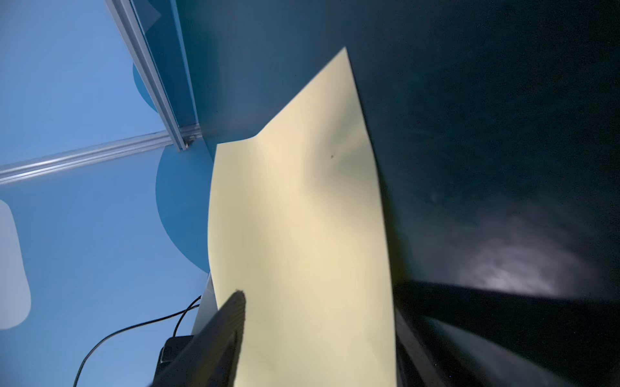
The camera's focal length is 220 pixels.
Operator: What two moves in the plane at right angles to the fingers would put the TCP in line with the sheet @ <302, 218>?
Robot: 0.5 cm to the left and 0.2 cm up.
Operator: At what distance from the camera does the sheet @ <302, 218> appear?
Robot: 14.4 cm.
